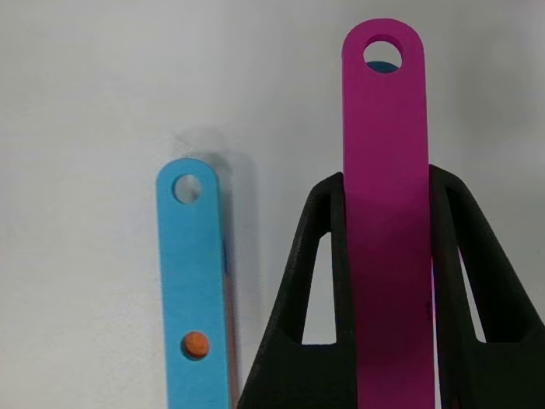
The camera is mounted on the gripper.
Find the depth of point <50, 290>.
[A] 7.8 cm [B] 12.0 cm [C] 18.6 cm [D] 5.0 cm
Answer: C
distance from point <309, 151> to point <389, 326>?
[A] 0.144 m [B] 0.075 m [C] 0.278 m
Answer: B
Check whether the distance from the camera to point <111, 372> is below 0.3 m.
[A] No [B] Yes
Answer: B
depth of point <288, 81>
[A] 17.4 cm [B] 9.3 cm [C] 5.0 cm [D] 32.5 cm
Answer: A
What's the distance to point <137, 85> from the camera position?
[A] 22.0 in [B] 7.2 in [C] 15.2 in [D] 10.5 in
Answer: B
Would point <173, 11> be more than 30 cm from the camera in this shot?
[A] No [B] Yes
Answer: A
